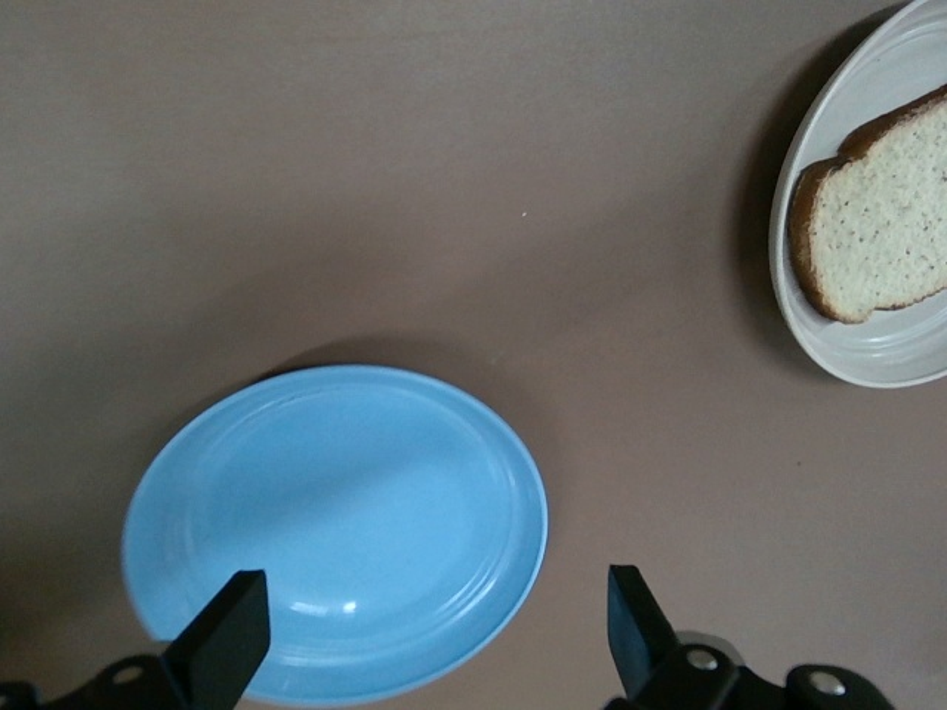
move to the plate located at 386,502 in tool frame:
Left 3.7 cm / down 2.1 cm / forward 12.8 cm
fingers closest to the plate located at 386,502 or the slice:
The plate
